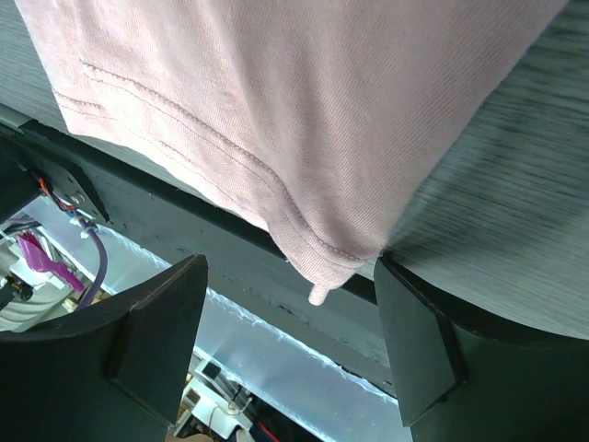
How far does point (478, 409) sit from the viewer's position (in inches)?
2.69

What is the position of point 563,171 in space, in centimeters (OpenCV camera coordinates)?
(6.2, -1.1, 8.3)

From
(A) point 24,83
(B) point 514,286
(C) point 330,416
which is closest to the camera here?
(B) point 514,286

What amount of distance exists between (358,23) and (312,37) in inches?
0.53

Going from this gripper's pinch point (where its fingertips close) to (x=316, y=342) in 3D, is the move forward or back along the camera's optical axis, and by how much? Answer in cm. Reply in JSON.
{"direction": "forward", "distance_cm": 10.6}

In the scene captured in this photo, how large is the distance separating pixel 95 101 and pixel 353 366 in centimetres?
22.1

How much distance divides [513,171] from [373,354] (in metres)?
0.158

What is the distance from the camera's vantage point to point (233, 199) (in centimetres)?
16.2

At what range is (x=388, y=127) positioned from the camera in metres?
0.097

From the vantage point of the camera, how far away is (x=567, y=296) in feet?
0.357

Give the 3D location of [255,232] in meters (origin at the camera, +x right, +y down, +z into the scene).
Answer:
(-0.023, 0.007, 0.203)

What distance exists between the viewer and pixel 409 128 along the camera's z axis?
0.312ft

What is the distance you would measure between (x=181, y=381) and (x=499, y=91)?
0.124 metres

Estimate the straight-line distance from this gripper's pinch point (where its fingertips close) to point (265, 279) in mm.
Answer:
83

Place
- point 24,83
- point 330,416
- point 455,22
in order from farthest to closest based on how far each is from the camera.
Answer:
point 330,416 → point 24,83 → point 455,22

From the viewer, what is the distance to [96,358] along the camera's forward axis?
6.8 centimetres

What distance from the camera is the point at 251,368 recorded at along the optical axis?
19.03 inches

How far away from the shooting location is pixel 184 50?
11.5 centimetres

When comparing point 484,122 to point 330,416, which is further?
point 330,416

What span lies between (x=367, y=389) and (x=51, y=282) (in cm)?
144.3

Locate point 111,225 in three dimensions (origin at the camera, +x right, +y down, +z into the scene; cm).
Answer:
(-17.3, 0.4, 33.7)

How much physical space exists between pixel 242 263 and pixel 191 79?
0.133 m

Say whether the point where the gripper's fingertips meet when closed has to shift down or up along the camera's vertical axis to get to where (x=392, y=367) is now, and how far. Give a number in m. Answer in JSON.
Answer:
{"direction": "down", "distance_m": 0.033}

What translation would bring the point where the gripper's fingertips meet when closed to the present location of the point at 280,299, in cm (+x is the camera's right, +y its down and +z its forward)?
(-0.8, 3.4, 8.8)

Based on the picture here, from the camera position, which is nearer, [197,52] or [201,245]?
[197,52]

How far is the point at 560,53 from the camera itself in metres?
0.068

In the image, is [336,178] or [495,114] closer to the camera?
[495,114]
